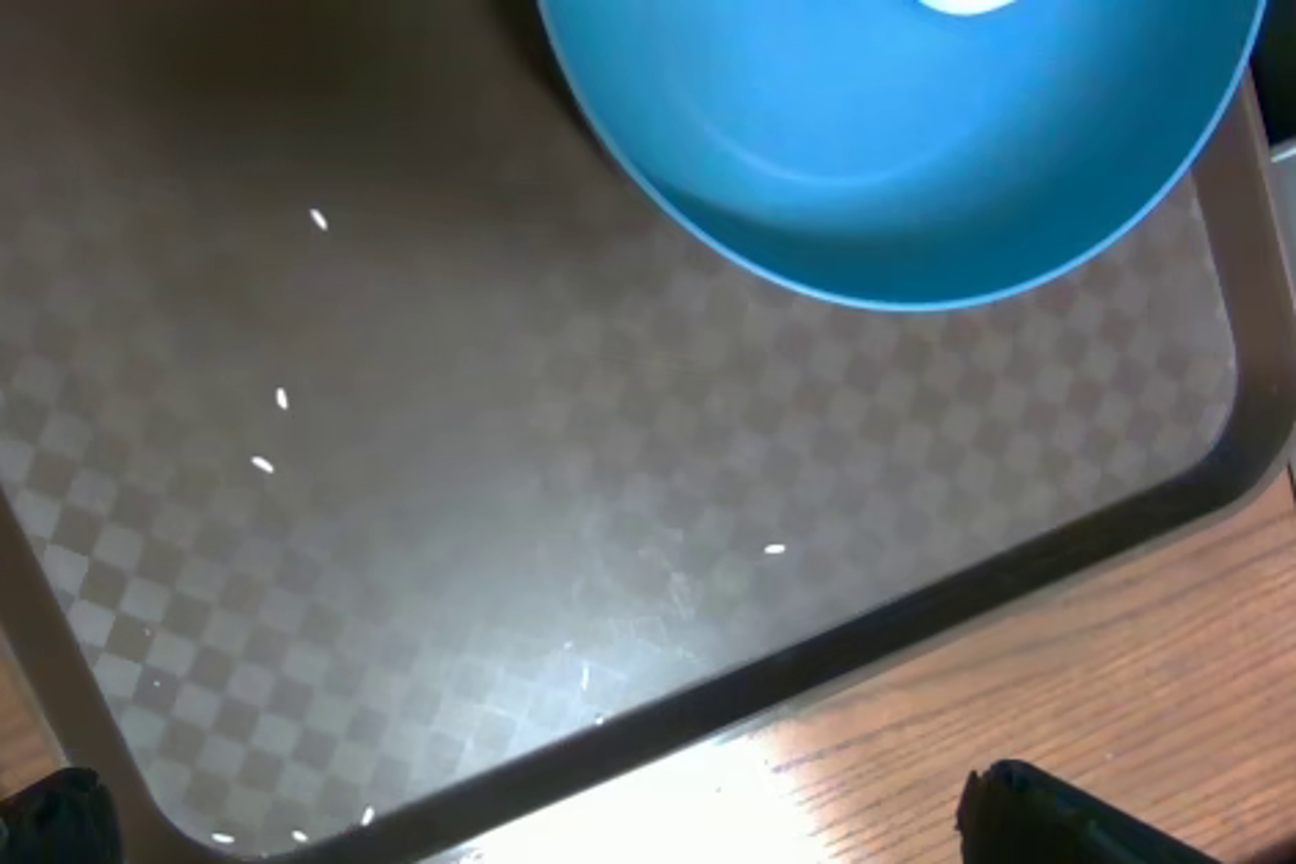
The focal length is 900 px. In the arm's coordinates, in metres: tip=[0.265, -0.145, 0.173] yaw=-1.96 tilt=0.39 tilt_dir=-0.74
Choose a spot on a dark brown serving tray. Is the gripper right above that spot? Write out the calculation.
Dark brown serving tray: pixel (438, 496)
Spot straight below the gripper: (448, 555)
Error right in the picture ≈ -0.003 m
Error up in the picture ≈ 0.018 m
Picture right, in the arm's axes = (cos(yaw), sin(yaw)) = (cos(-1.96), sin(-1.96)) = (-0.379, -0.925)
Picture up, in the arm's axes = (-sin(yaw), cos(yaw)) = (0.925, -0.379)
Move = error right · picture right + error up · picture up = -0.003 · (-0.379, -0.925) + 0.018 · (0.925, -0.379) = (0.018, -0.004) m
New position = tip + move = (0.265, -0.145) + (0.018, -0.004) = (0.283, -0.149) m
Length of the move = √(0.018² + (-0.004)²) = 0.018 m
Lined up (within 0.02 m)? 0.018 < 0.02, so yes
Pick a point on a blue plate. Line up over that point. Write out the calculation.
Blue plate: pixel (909, 152)
Spot straight below the gripper: (448, 555)
Error right in the picture ≈ 0.142 m
Error up in the picture ≈ 0.126 m
Picture right, in the arm's axes = (cos(yaw), sin(yaw)) = (cos(-1.96), sin(-1.96)) = (-0.379, -0.925)
Picture up, in the arm's axes = (-sin(yaw), cos(yaw)) = (0.925, -0.379)
Move = error right · picture right + error up · picture up = 0.142 · (-0.379, -0.925) + 0.126 · (0.925, -0.379) = (0.063, -0.179) m
New position = tip + move = (0.265, -0.145) + (0.063, -0.179) = (0.328, -0.324) m
Length of the move = √(0.063² + (-0.179)²) = 0.190 m
Lined up before the move (within 0.02 m)? 0.190 ≥ 0.02, so no
